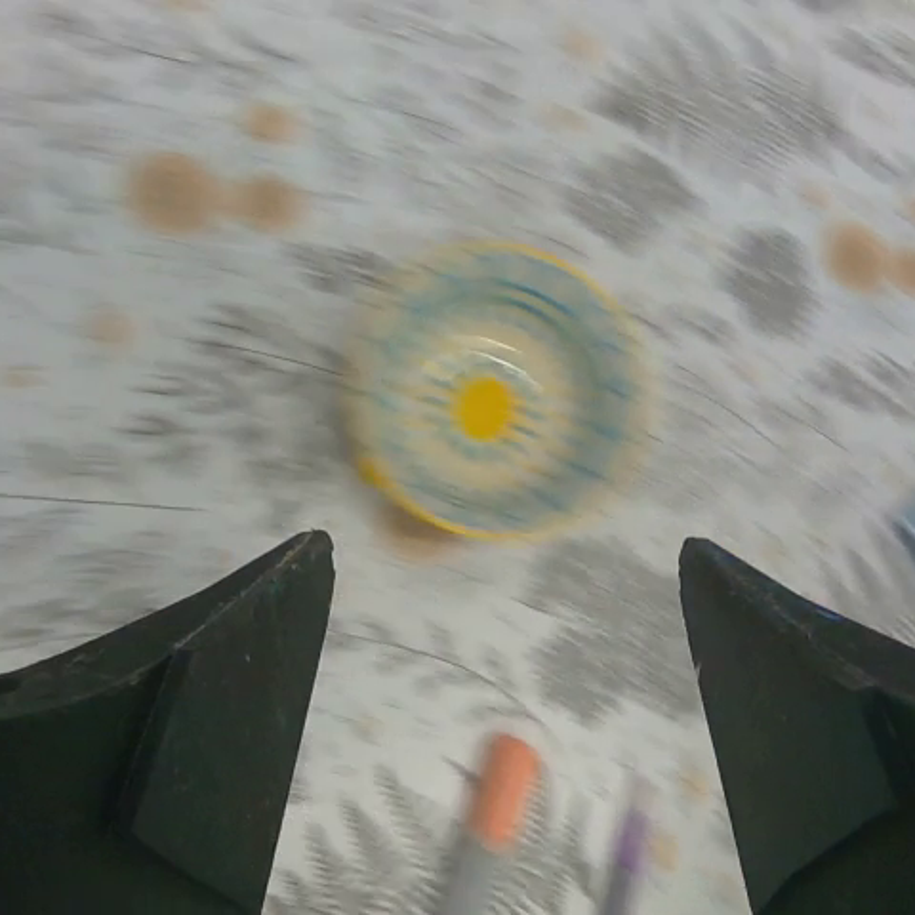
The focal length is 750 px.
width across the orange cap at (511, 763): 2.2 centimeters
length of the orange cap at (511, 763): 4.7 centimeters
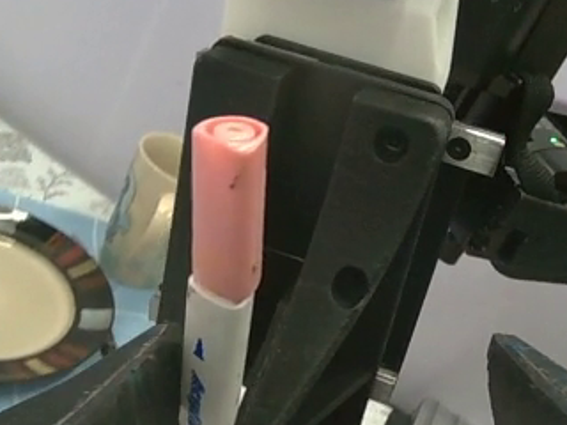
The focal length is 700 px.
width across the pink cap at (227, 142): 1.1 centimeters
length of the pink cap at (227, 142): 3.2 centimeters
